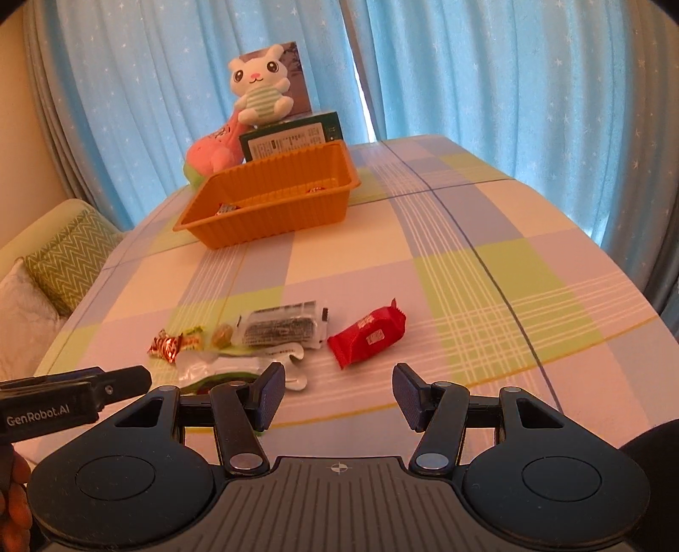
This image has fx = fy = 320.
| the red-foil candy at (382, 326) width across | 29 mm |
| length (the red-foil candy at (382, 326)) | 63 mm |
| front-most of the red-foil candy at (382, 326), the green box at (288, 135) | the red-foil candy |
